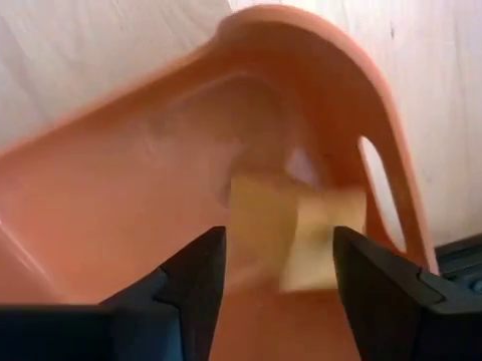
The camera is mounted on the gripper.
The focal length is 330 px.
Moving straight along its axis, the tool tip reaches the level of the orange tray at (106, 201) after 2.6 in.
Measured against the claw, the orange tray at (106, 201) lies left.
